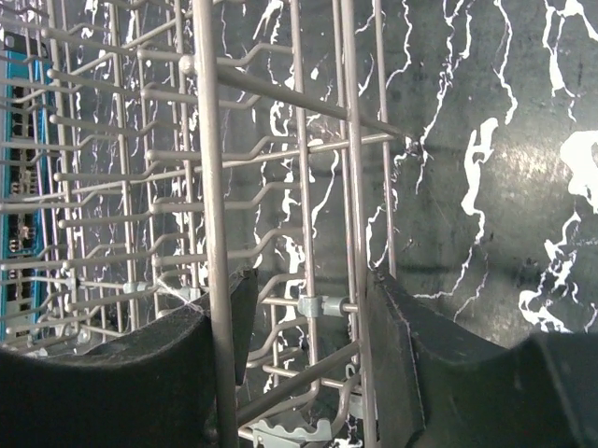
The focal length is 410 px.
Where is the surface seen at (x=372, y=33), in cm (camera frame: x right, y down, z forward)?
(4.6, -11.8, 24.8)

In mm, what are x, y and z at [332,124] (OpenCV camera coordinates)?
(23, -66, 268)

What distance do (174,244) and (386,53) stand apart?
245 millimetres

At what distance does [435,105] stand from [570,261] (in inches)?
4.31

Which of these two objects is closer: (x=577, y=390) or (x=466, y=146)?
(x=577, y=390)

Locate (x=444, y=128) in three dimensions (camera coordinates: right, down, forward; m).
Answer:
(0.083, -0.054, 0.224)

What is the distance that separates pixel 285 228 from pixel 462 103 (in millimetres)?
143

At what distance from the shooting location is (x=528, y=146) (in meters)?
0.198

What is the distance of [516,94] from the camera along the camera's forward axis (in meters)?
0.201

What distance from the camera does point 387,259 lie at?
0.822 ft

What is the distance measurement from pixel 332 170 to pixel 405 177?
5.2cm

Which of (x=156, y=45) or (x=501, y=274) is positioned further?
(x=156, y=45)

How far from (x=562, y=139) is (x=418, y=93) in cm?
8.1

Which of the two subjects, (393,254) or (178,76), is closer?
(393,254)

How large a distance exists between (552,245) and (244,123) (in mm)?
227

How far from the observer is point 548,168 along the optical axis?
0.194 metres

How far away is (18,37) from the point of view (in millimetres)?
470

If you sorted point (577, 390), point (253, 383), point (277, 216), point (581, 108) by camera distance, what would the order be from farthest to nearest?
point (277, 216) → point (581, 108) → point (253, 383) → point (577, 390)

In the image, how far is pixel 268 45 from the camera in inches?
11.34

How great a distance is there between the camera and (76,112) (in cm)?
46.5

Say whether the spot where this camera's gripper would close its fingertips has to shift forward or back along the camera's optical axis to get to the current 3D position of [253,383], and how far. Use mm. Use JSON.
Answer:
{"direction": "back", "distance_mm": 82}

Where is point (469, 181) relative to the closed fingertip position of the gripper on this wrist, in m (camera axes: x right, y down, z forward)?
(0.090, -0.043, 0.068)

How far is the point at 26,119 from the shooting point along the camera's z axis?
1.598 feet

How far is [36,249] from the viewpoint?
1.733 ft

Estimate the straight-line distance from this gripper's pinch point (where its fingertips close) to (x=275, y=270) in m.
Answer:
0.158

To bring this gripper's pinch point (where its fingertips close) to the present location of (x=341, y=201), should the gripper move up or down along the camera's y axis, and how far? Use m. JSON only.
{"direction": "up", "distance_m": 0.034}

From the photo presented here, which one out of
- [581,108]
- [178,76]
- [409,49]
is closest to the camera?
[581,108]
